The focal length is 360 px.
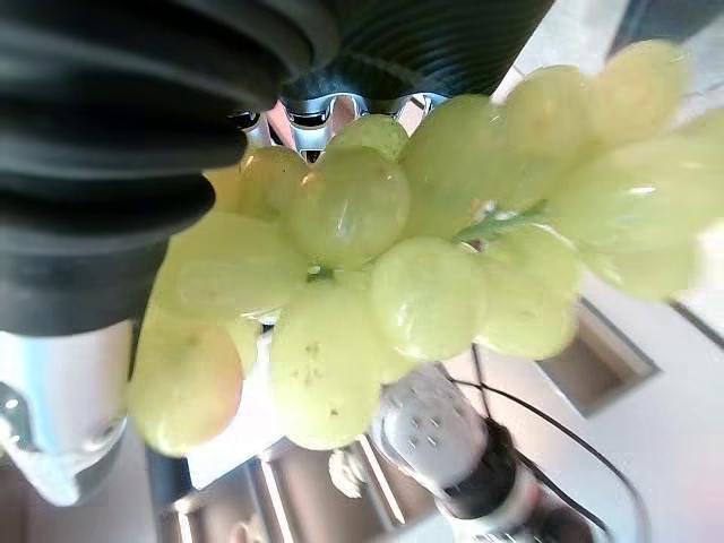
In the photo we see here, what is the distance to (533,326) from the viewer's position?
0.249ft

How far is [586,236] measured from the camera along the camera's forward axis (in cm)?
7.4

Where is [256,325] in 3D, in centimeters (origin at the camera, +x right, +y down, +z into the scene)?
(-1.9, 0.7, 7.8)

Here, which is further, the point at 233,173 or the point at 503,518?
the point at 503,518

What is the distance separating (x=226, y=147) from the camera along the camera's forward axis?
0.058 m

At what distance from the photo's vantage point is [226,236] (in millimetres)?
71

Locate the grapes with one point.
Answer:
(373, 259)

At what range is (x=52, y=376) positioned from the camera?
53 mm

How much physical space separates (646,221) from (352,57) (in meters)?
0.063

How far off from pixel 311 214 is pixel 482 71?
4.6 centimetres

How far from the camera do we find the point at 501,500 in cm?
24.4

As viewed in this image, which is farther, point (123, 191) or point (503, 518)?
point (503, 518)

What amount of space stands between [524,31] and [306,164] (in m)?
0.051

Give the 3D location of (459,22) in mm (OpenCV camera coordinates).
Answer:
(20, -47, 63)

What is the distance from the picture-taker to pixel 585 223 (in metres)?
0.073

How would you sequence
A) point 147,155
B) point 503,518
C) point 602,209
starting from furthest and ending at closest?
point 503,518 > point 602,209 > point 147,155

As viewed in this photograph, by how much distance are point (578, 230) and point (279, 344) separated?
0.218ft

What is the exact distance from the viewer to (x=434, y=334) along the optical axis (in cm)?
7.0
